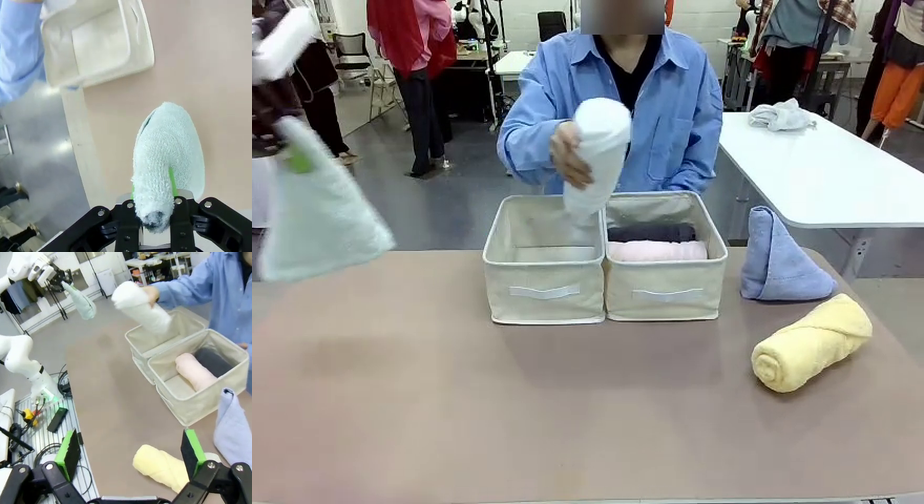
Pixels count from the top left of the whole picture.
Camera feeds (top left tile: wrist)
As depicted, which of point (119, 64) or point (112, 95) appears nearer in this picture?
point (119, 64)

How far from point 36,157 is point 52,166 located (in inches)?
13.40

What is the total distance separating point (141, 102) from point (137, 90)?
0.037 m

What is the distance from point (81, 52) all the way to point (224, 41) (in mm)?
441

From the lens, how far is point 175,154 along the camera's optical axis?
0.502 feet

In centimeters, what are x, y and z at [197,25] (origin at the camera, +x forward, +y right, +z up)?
(41.7, 18.1, 25.9)

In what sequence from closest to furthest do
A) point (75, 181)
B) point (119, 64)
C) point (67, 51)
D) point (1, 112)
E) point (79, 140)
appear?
point (119, 64) → point (67, 51) → point (79, 140) → point (75, 181) → point (1, 112)

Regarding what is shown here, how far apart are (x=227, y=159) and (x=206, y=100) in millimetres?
170

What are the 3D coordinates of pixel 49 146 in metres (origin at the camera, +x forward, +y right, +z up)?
(2.208, -0.949, -0.252)

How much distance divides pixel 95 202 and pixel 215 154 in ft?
5.998

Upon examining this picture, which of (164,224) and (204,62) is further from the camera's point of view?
(204,62)

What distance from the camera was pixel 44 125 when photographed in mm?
2163

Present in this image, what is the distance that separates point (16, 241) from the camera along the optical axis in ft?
8.402

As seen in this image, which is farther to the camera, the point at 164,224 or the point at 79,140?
the point at 79,140

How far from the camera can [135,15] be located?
0.410 metres

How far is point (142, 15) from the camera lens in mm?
468

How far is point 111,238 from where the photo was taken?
0.325 ft

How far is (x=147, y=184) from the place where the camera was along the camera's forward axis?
110 millimetres

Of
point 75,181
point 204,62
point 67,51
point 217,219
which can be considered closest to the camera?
point 217,219

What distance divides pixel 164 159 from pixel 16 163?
326.0 centimetres

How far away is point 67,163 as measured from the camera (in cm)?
209.6

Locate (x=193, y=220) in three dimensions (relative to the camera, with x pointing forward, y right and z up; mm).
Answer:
(96, 39, -55)

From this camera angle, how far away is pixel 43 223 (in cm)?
283.3
